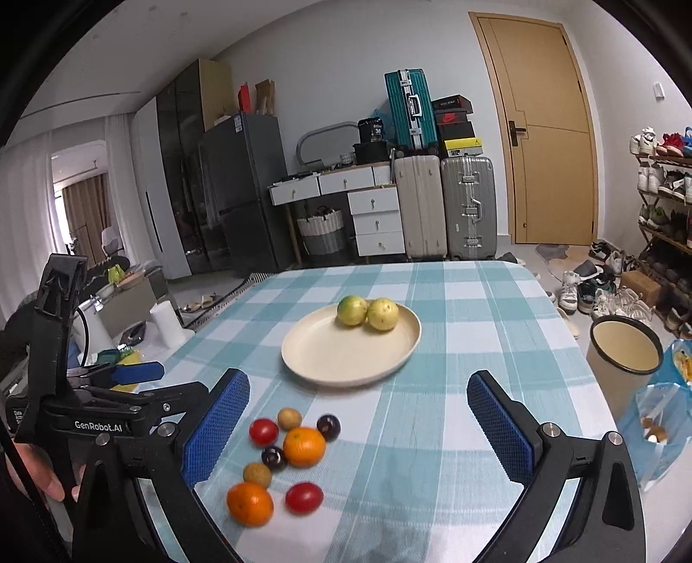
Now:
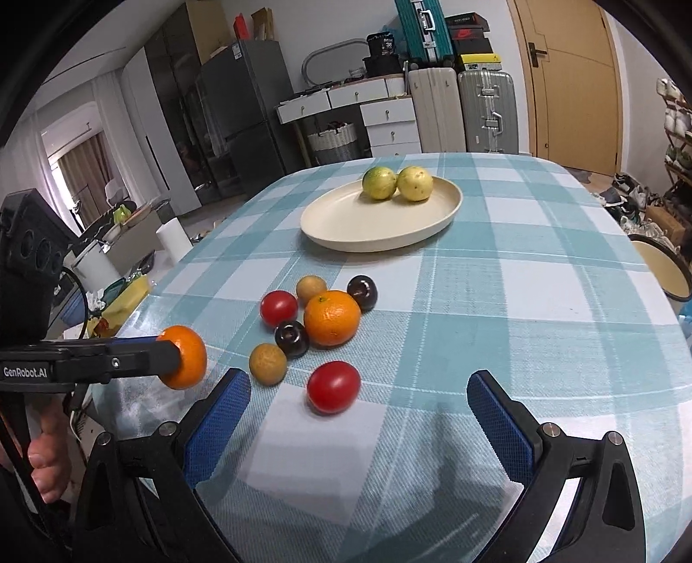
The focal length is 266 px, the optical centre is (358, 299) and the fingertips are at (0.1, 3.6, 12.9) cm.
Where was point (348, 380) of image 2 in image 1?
[315, 495]
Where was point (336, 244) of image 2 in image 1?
[311, 378]
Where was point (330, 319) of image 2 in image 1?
[302, 451]
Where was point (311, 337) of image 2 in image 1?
[288, 458]
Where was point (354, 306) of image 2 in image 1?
[321, 440]
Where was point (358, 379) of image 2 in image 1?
[322, 494]
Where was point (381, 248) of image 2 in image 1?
[346, 385]
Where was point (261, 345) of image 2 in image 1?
[252, 464]
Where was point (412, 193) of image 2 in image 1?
[379, 325]
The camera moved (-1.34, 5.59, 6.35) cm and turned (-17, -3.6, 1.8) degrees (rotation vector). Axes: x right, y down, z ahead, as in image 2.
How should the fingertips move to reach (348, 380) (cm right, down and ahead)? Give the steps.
In image 1: (315, 495)
Lens distortion: too large to triangulate
Depth by eye ≈ 14.4 cm
Right of the camera = (x − centre x) × depth ÷ focal length = (348 − 358) × 14.4 ÷ 266 = -0.5 cm
Down from the camera = (y − centre y) × depth ÷ focal length = (380 − 299) × 14.4 ÷ 266 = 4.4 cm
Offset = (right, down, depth) − fingertips = (-0.5, 4.4, 14.4) − (0.1, 3.6, 12.9) = (-0.6, 0.8, 1.5) cm
Between the fingers? maybe
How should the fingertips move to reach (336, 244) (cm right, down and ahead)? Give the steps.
In image 1: (311, 378)
Lens distortion: too large to triangulate
Depth by eye ≈ 25.6 cm
Right of the camera = (x − centre x) × depth ÷ focal length = (336 − 358) × 25.6 ÷ 266 = -2.1 cm
Down from the camera = (y − centre y) × depth ÷ focal length = (244 − 299) × 25.6 ÷ 266 = -5.3 cm
Offset = (right, down, depth) − fingertips = (-2.1, -5.3, 25.6) − (0.1, 3.6, 12.9) = (-2.2, -8.9, 12.7) cm
Between the fingers? no
